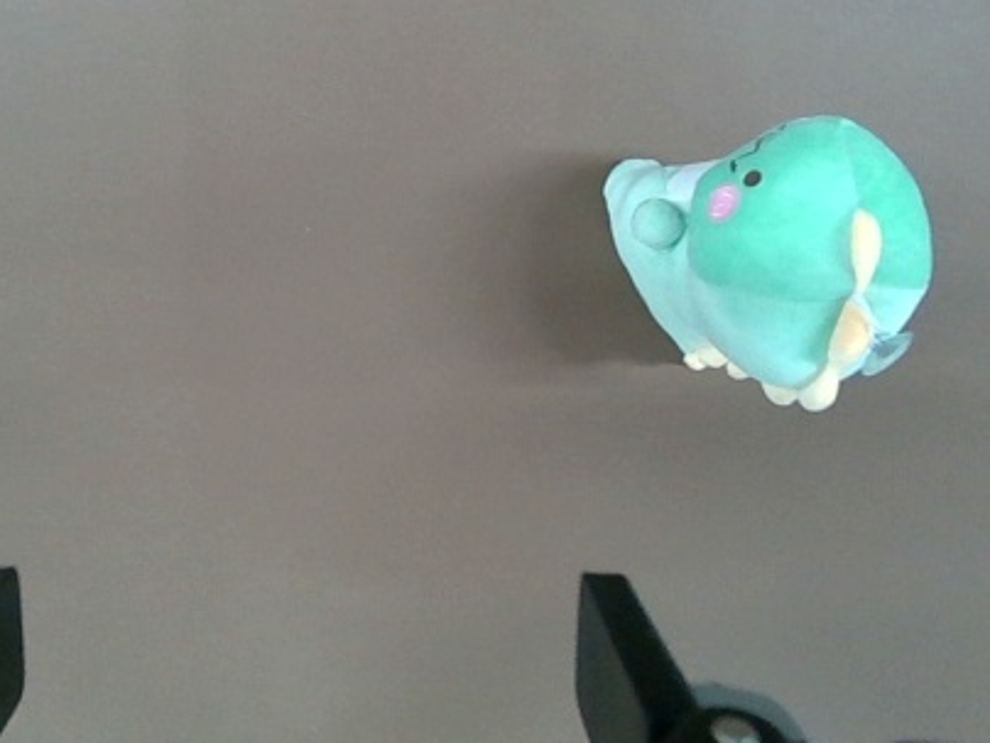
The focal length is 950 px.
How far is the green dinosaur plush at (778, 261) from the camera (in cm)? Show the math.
True size: about 12.3 cm
Endpoints: (750, 143), (814, 408)
Apparent size = sqrt((814 - 750)^2 + (408 - 143)^2) = 273 px
Depth = focal length * true size / apparent size = 950 * 12.3 / 273 = 42.8 cm
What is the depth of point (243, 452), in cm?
60.6
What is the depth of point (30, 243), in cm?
57.6
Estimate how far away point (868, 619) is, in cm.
63.8
